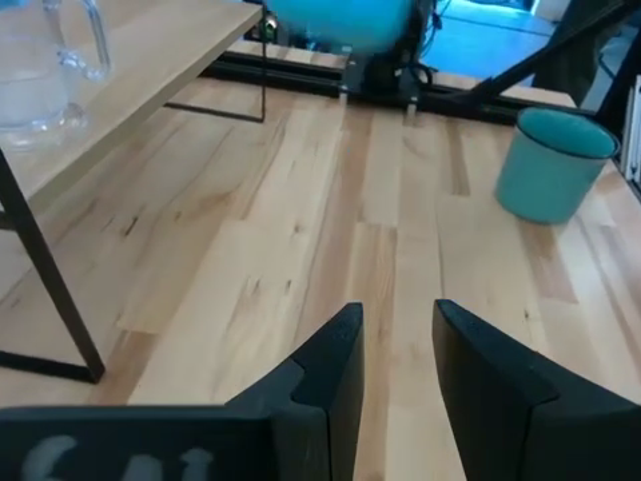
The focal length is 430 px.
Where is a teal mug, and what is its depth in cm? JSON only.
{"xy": [568, 162], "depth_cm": 43.7}
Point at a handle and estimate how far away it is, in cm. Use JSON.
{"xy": [72, 59], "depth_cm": 22.7}
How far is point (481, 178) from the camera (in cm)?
56.0
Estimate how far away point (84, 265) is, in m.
0.365
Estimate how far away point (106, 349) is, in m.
0.310
